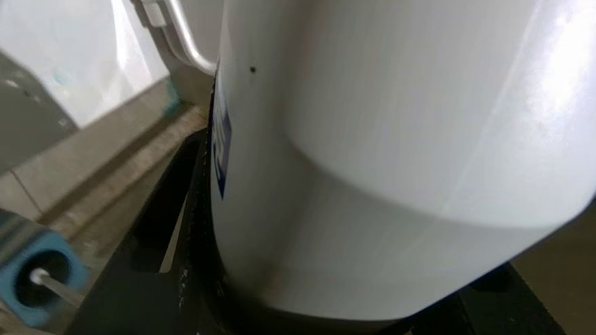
[request] what depth is the spot at pixel <149, 318> at
[reply] It's roughly 73 millimeters from the lens.
[request] need distance the spot at pixel <80, 28> to the spot at pixel <86, 54>
[reply] It's about 18 millimeters.
[request] What's the depth of the spot at pixel <7, 107> in this frame?
[reply] Looks like 273 millimeters.
